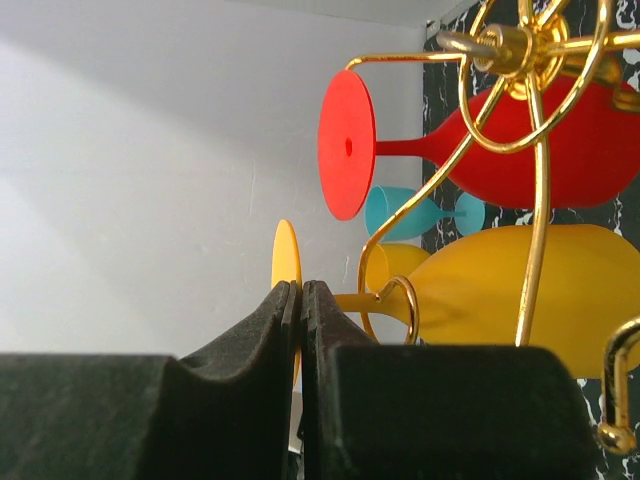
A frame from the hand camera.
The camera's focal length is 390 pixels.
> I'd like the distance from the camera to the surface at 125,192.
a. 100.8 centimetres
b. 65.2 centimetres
b. 65.2 centimetres
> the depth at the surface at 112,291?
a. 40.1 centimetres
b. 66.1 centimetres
b. 66.1 centimetres
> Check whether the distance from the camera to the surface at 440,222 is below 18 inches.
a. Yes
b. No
b. No
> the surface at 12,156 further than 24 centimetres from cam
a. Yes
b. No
a. Yes
